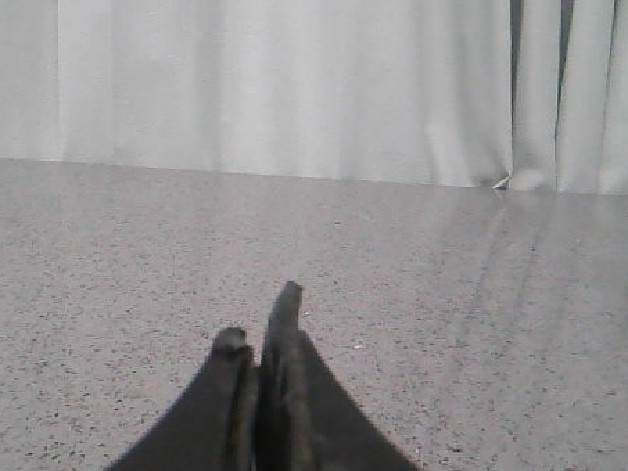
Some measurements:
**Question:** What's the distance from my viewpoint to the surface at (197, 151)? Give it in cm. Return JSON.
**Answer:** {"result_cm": 77.7}

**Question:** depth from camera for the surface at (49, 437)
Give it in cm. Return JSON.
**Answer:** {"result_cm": 28.3}

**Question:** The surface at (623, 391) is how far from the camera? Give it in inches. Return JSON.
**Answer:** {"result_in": 14.6}

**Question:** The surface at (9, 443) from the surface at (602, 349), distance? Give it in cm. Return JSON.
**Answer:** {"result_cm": 32.7}

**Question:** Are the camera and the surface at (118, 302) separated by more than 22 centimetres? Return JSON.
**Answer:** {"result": true}

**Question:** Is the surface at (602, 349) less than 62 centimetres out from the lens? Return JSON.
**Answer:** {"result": true}

